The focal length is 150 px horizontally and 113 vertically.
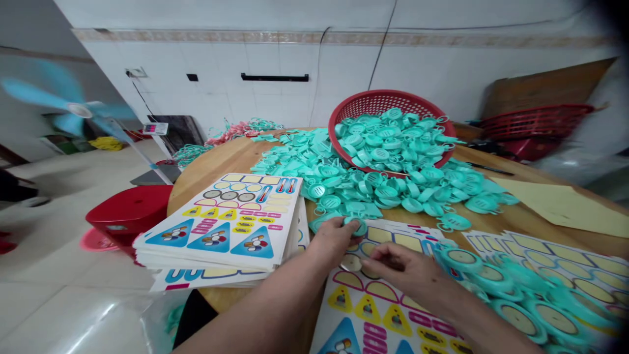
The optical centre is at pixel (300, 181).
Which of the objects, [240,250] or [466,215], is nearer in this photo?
[240,250]

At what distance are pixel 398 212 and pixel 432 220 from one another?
0.070 m

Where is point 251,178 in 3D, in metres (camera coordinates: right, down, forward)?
(-0.128, -0.010, 0.406)

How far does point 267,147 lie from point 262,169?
25.8 cm

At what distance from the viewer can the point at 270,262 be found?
21.2cm

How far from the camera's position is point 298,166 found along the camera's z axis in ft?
1.689

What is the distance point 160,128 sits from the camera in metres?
1.435

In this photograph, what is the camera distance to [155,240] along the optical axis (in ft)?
0.758

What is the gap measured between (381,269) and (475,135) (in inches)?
76.98

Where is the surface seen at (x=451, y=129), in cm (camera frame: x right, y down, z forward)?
(46.6, -21.1, 47.4)

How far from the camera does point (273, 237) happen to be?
0.246 metres

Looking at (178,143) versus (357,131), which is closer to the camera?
(357,131)

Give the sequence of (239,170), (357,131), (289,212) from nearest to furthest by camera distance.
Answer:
(289,212)
(357,131)
(239,170)

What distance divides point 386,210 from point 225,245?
36.5cm

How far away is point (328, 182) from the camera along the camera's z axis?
1.277 feet

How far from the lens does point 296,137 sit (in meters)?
0.753

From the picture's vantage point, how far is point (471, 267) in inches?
9.45

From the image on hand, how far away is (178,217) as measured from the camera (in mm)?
275

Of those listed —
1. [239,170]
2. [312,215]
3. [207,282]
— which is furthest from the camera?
[239,170]

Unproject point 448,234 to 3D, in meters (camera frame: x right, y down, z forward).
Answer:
(0.311, 0.149, 0.322)

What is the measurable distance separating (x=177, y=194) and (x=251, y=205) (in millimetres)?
245

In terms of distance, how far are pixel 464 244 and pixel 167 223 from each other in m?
0.560
